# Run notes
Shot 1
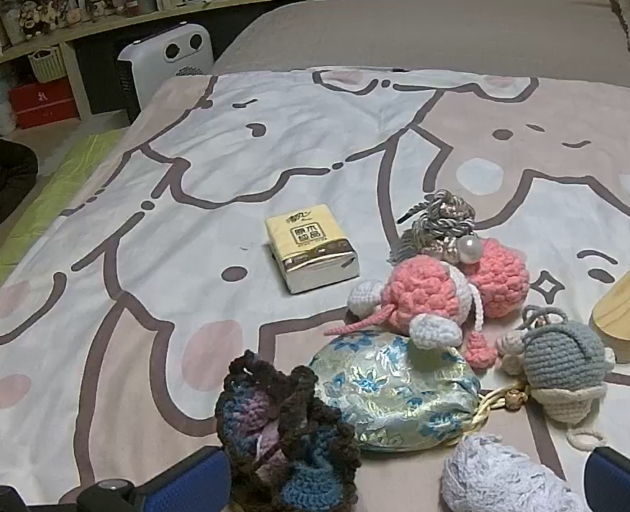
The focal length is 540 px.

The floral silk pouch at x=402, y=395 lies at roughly 279 millimetres from the camera.
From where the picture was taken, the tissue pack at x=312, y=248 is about 397 millimetres away.
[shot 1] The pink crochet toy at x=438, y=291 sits 307 millimetres from the camera.
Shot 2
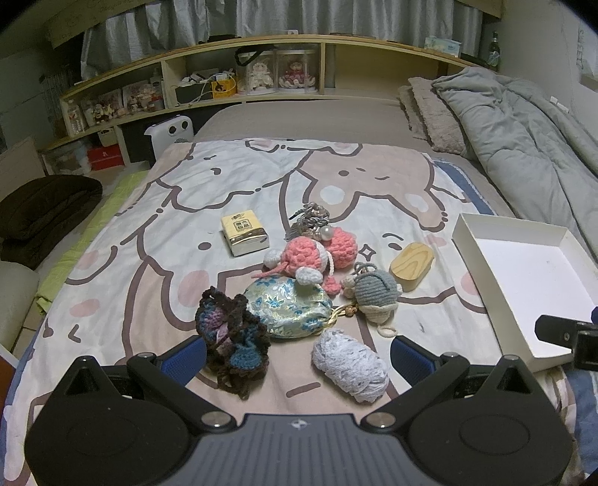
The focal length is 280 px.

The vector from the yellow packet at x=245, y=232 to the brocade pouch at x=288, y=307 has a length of 146 millimetres.
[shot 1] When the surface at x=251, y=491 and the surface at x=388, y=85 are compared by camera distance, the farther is the surface at x=388, y=85.
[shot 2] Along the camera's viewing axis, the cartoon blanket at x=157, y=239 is 400 millimetres out.
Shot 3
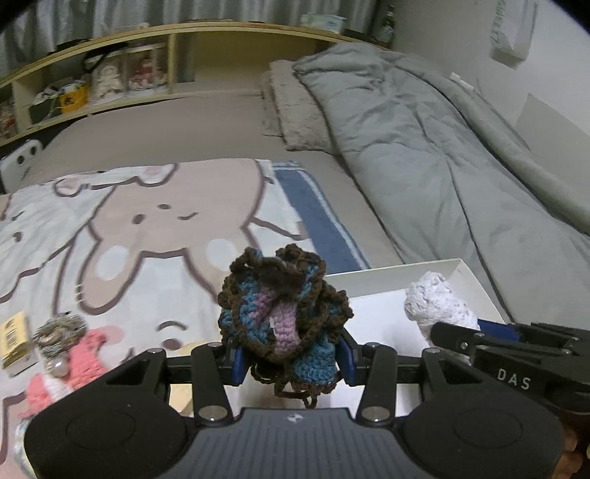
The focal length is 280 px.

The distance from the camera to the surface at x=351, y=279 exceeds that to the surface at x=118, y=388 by 270 millimetres.
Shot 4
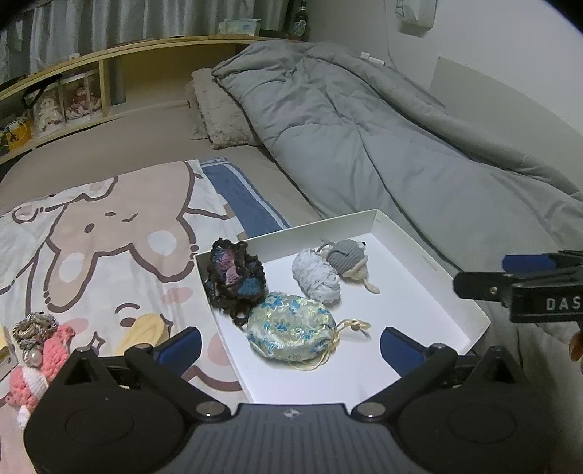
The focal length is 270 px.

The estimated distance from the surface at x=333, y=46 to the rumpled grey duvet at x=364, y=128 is 506 millimetres.
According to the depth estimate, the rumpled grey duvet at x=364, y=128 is 554 millimetres from the camera.
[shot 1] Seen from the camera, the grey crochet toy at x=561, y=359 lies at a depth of 269 millimetres.
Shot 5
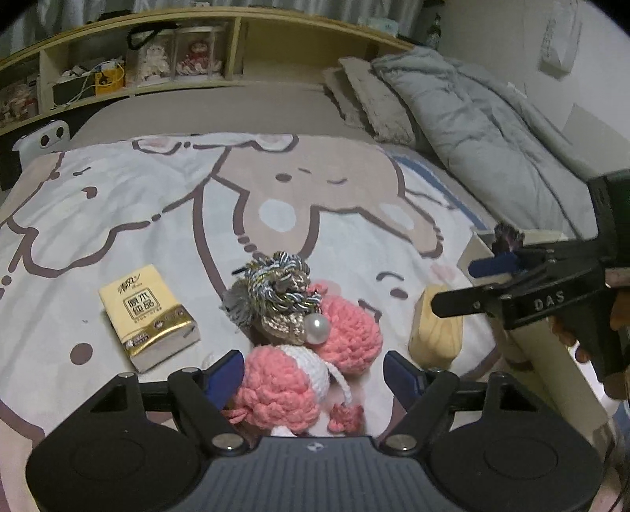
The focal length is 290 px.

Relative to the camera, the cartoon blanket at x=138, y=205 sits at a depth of 296 millimetres.
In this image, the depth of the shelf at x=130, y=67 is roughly 656 millimetres.
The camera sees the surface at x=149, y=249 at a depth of 252 millimetres.
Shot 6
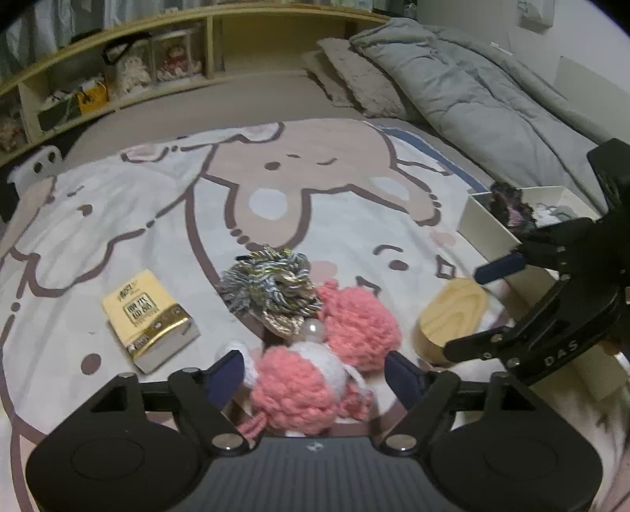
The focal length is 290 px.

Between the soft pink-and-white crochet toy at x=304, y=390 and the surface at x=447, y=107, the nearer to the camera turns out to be the soft pink-and-white crochet toy at x=304, y=390.
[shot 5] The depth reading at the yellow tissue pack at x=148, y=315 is 177 millimetres.
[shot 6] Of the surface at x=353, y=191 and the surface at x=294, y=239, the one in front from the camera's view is the surface at x=294, y=239.
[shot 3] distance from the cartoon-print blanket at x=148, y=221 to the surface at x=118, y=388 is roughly 399 millimetres
